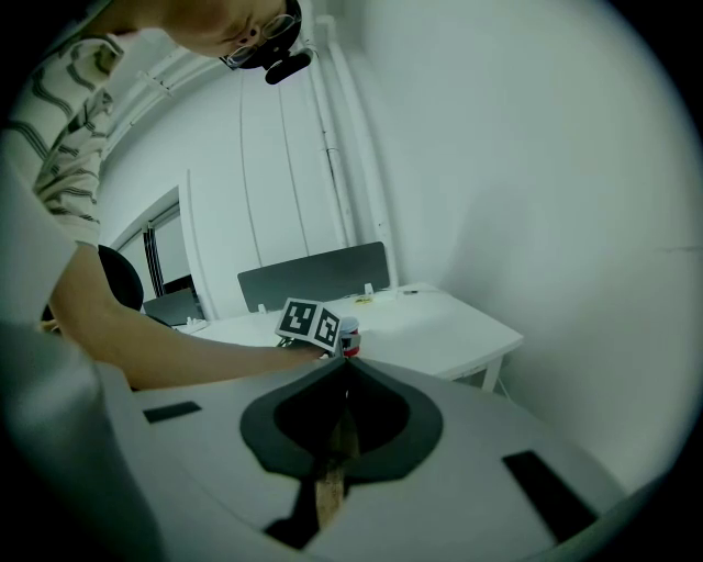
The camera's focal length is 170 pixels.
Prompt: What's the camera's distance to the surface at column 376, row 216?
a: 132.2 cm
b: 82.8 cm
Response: b

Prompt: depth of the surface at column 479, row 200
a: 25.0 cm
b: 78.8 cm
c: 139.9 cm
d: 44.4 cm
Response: d

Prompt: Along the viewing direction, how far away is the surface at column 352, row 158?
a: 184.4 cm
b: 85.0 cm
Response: b

